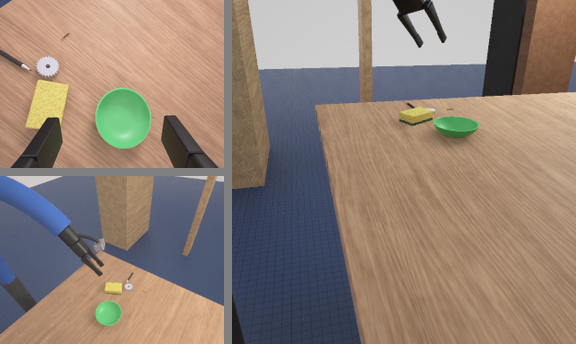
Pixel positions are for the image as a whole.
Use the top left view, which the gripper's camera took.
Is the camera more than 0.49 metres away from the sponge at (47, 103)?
nope
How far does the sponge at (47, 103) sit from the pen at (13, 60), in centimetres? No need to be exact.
11 centimetres
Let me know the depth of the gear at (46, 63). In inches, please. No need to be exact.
12 inches
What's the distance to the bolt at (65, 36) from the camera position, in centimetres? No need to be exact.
33 centimetres
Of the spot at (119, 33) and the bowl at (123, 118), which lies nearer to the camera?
the bowl at (123, 118)
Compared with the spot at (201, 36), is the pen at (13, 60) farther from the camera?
nope
